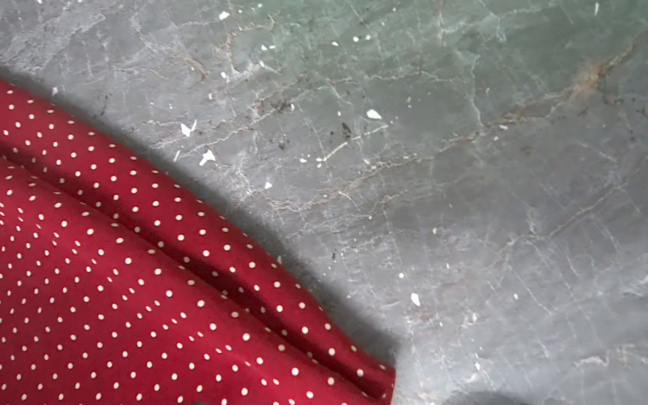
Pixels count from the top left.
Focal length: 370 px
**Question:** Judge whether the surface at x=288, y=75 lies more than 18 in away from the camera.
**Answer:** nope

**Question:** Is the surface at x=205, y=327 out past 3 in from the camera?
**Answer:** yep

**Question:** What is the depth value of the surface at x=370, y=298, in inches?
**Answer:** approximately 8.3 in

